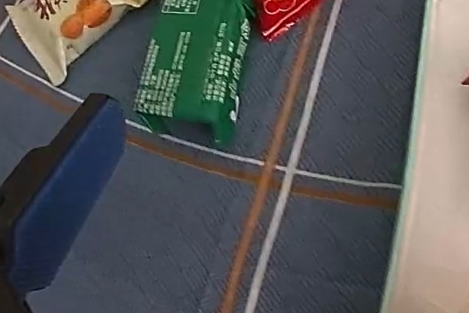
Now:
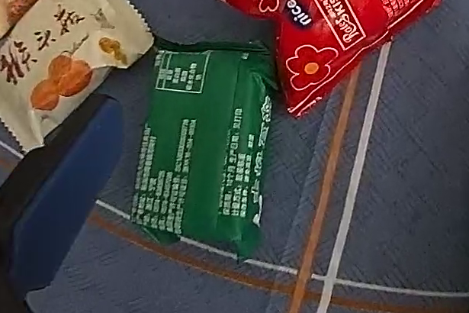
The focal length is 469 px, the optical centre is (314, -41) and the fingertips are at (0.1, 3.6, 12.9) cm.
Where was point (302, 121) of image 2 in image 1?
[274, 43]
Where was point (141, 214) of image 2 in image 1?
[142, 103]
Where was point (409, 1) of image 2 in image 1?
out of view
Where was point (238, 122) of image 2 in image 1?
[222, 32]
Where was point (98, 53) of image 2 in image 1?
out of view
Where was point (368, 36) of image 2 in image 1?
out of view
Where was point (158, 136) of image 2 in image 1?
[160, 45]
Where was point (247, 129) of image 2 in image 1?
[229, 38]
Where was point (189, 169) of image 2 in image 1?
[183, 67]
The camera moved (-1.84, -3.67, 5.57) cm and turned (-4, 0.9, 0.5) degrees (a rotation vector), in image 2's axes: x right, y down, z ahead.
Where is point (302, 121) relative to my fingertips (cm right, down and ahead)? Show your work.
In image 1: (274, 43)
Lens distortion: small
With the camera's turn undone = (274, 43) rotated by (4, -0.9, -0.5) degrees = (268, 10)
Disparity in y = 10 - 121 = -111 px
Pixels from centre = 10 - (-41) = 51 px
Depth = (focal length × move down - pixels from centre × move ahead) / disparity = (469 × (-3.67) - 51 × 5.57) / (-111) = (-1721.23 - 284.07) / (-111) = -2005.3 / (-111) = 18.1 cm
Right of the camera ≈ -0.5 cm
Down from the camera ≈ 6.5 cm
From the fingertips = (right, down, depth) - fingertips = (-0.5, 6.5, 18.1) - (0.1, 3.6, 12.9) = (-0.6, 2.9, 5.2) cm
Would closing now pinch that exact spot? no
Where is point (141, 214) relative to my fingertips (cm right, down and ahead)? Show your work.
In image 1: (142, 103)
Lens distortion: too large to triangulate
Estimated depth ≈ 13.5 cm
Right of the camera ≈ -5.9 cm
Down from the camera ≈ 8.7 cm
From the fingertips = (right, down, depth) - fingertips = (-5.9, 8.7, 13.5) - (0.1, 3.6, 12.9) = (-6.0, 5.1, 0.6) cm
Would closing now pinch that exact spot? no
